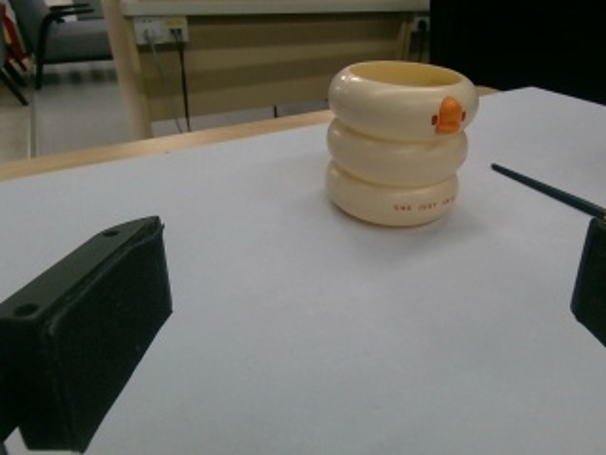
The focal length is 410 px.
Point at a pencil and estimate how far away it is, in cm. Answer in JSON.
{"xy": [563, 196], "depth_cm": 35.3}
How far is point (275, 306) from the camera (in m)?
0.231
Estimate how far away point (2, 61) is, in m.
2.795
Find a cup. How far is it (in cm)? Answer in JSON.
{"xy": [404, 103], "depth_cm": 25.1}
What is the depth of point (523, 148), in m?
0.447
